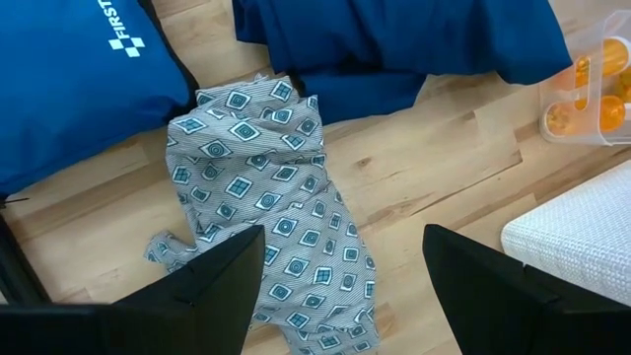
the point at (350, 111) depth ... 0.35m
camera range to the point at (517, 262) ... 0.08m
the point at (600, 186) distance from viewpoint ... 0.40m
